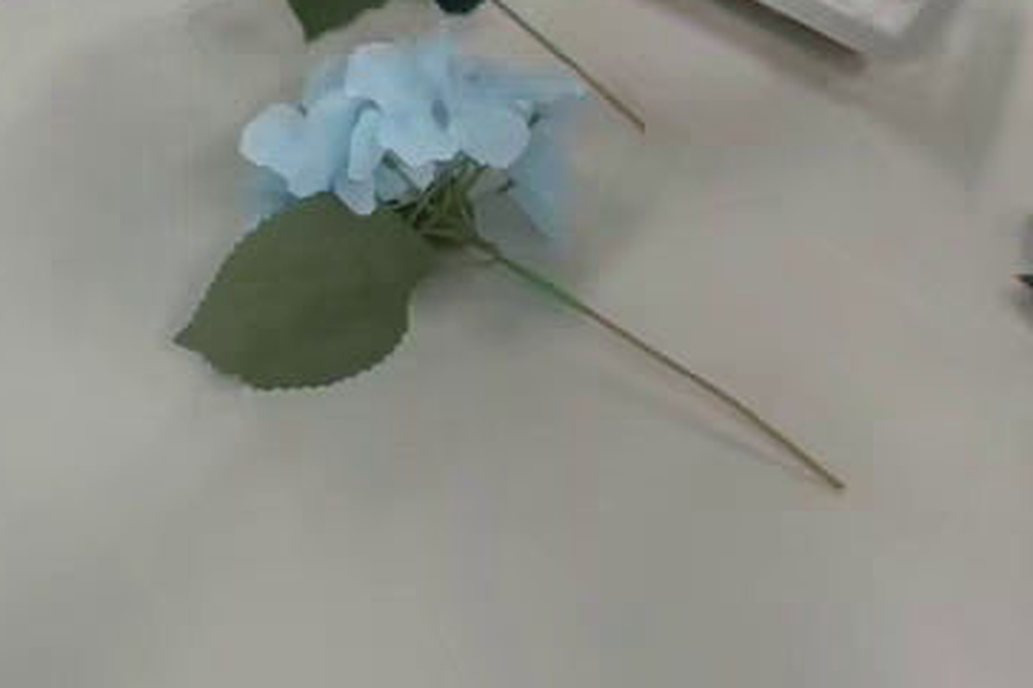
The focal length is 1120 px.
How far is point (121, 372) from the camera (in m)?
0.437
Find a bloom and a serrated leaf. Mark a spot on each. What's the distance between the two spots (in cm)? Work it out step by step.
Bloom: at (375, 127), depth ≈ 42.4 cm
Serrated leaf: at (323, 289), depth ≈ 46.0 cm
Offset in the image plane ≈ 6.9 cm
Depth offset = 46.0 − 42.4 = 3.6 cm
Total distance = √(offset in the image plane² + depth offset²) = √(6.9² + 3.6²) = 7.8 cm
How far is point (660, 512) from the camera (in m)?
0.457
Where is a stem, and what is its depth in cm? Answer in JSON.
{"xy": [483, 246], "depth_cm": 50.3}
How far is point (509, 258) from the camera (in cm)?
53.2
